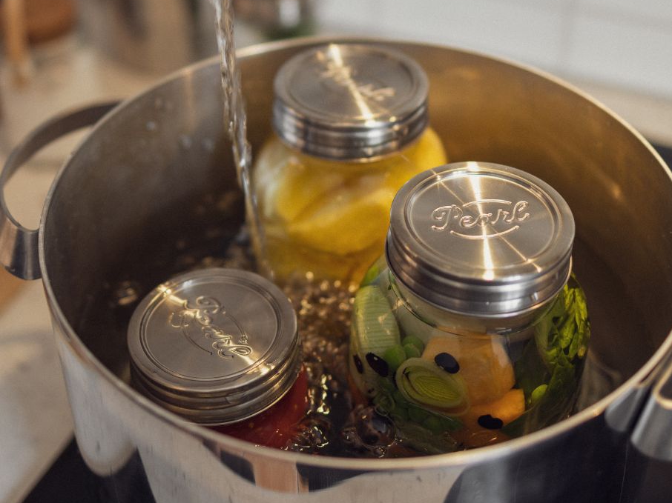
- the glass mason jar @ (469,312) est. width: 104 millimeters.
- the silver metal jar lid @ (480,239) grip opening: 79 millimeters.
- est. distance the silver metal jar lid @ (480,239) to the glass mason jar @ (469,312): 34 millimeters.
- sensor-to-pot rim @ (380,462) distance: 511 millimeters.
